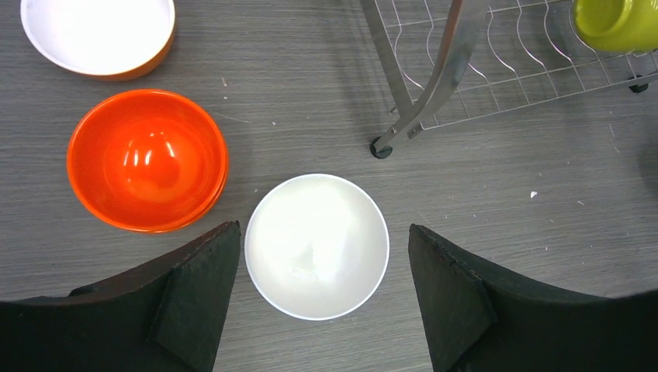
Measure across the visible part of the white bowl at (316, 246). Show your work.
Actual size ≈ 11.6 cm
Edges: (316, 173), (316, 320)
Apparent size = 320 - 173 = 147 px
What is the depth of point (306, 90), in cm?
36.0
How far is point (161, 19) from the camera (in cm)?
29.2
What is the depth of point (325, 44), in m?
0.37
